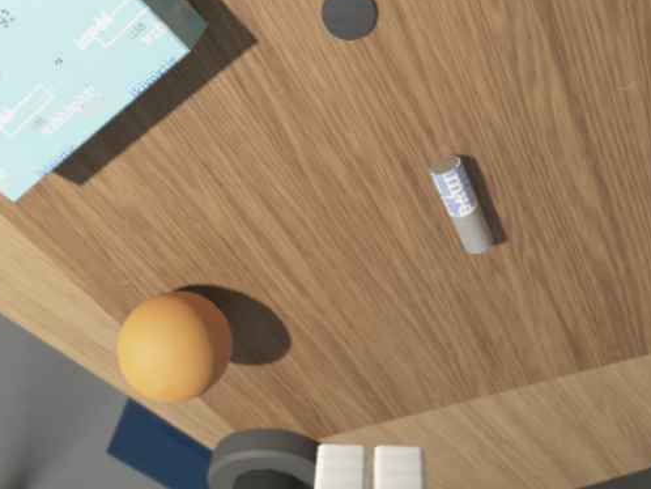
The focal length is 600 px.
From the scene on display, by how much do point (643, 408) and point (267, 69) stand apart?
12.49 inches

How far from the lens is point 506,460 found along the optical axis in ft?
1.40

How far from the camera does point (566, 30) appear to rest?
228 millimetres

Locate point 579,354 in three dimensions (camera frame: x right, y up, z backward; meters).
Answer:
(0.151, -0.066, -0.347)

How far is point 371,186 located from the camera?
283 mm

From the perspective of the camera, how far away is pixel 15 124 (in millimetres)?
245

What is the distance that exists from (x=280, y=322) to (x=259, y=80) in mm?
149

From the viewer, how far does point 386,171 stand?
278 mm

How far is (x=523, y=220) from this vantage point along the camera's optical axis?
28.8 centimetres

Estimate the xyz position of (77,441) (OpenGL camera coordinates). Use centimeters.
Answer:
(-80.8, -64.5, -203.8)

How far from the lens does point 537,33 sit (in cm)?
23.0

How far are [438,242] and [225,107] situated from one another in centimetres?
12.3

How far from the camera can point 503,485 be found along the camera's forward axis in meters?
0.45
